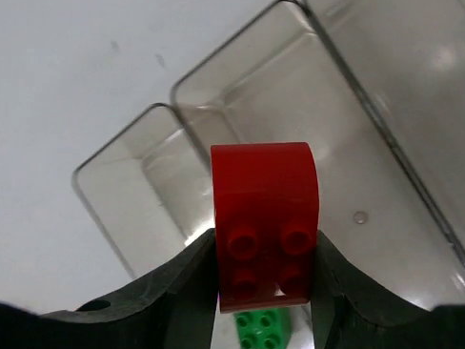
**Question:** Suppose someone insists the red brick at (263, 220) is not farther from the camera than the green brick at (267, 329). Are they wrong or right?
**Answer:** right

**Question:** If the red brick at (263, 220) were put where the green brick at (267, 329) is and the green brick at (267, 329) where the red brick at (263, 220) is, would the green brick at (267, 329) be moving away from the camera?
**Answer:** no

